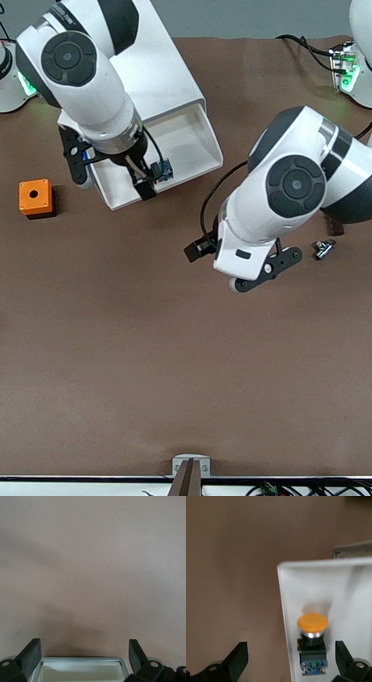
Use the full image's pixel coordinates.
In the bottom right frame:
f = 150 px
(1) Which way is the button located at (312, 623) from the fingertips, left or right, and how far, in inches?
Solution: 1.0 to the right
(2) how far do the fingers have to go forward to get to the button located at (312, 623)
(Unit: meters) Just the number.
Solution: 0.021
